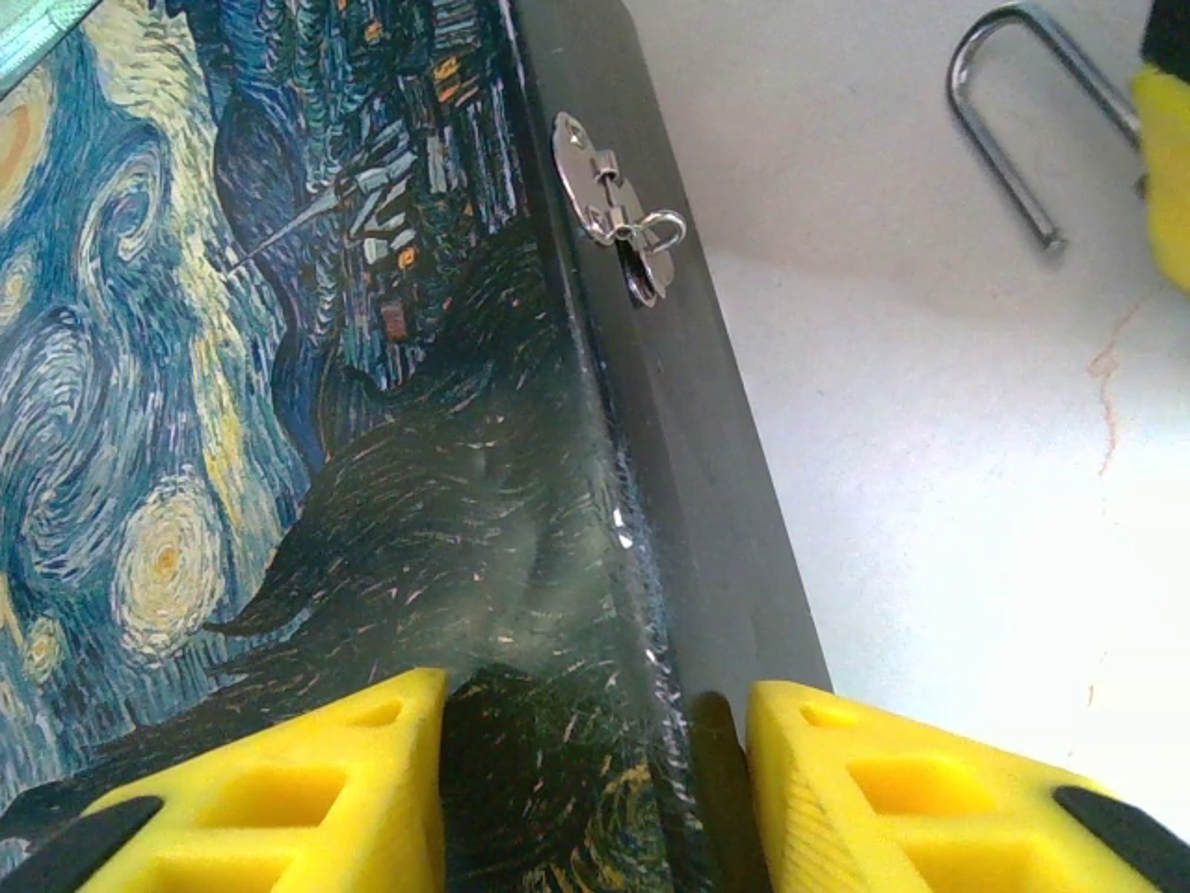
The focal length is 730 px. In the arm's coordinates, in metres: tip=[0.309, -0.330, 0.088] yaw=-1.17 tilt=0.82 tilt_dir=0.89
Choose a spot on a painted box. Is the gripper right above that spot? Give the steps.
Painted box: at (279, 373)
Going straight down, the gripper lands at: (608, 717)
Offset right in the image ~ -0.061 m
Offset up in the image ~ 0.055 m
Image right, in the arm's axes = (cos(yaw), sin(yaw)) = (cos(-1.17), sin(-1.17)) = (0.390, -0.921)
Image up, in the arm's axes = (-sin(yaw), cos(yaw)) = (0.921, 0.390)
Move = offset right * image right + offset up * image up = -0.061 * (0.390, -0.921) + 0.055 * (0.921, 0.390) = (0.027, 0.078) m
Target = tip + move = (0.309, -0.330) + (0.027, 0.078) = (0.336, -0.252) m
Length of the move = sqrt(0.027**2 + 0.078**2) = 0.083 m
Lined up (within 0.02 m)? 0.083 >= 0.02, so no
